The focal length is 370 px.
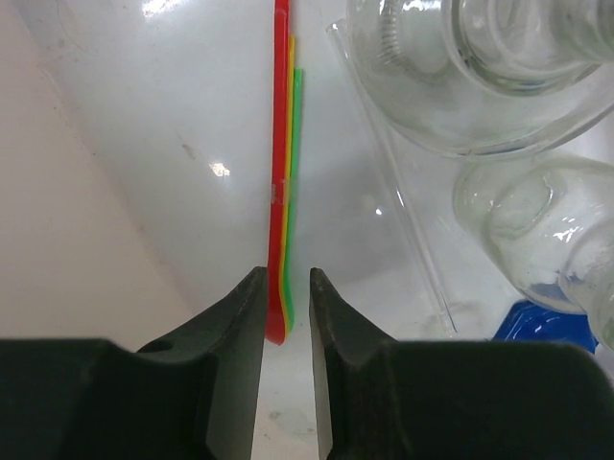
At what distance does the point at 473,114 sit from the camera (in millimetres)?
89

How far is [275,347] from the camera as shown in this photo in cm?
19.3

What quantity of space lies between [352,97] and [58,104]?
0.371ft

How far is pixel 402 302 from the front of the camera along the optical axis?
0.596ft

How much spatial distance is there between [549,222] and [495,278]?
7.8cm

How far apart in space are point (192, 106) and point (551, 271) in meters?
0.132

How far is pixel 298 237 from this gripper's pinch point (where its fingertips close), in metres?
0.023

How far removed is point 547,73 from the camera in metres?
0.072

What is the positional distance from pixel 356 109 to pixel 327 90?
1.3cm

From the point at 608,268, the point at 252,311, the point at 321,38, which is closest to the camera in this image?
the point at 608,268

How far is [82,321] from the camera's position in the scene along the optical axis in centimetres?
18.5

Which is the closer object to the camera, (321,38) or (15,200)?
(321,38)

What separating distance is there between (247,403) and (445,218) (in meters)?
0.112

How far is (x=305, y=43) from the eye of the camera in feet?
0.440

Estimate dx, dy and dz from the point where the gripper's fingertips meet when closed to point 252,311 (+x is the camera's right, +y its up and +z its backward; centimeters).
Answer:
(-0.9, -0.6, 3.6)

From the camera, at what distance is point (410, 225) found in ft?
0.540

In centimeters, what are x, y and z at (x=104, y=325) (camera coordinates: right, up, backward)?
(-10.0, -4.9, -18.6)

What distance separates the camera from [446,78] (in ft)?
0.280

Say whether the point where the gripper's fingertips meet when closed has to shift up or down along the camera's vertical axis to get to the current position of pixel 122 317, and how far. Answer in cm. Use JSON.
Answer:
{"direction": "down", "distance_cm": 2.5}

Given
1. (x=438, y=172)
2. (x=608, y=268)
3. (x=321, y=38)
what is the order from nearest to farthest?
(x=608, y=268), (x=321, y=38), (x=438, y=172)

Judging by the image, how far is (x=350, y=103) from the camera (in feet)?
0.470

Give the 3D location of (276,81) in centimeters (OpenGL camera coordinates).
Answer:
(-1.0, 5.3, -13.6)

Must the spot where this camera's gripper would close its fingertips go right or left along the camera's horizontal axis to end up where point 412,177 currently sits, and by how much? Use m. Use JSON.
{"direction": "right", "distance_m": 0.051}

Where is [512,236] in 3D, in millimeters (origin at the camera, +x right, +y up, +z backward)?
(65, -3, -116)

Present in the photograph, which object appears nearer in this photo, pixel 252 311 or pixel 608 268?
pixel 608 268

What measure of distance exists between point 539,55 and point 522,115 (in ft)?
0.060

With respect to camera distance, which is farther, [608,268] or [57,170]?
[57,170]
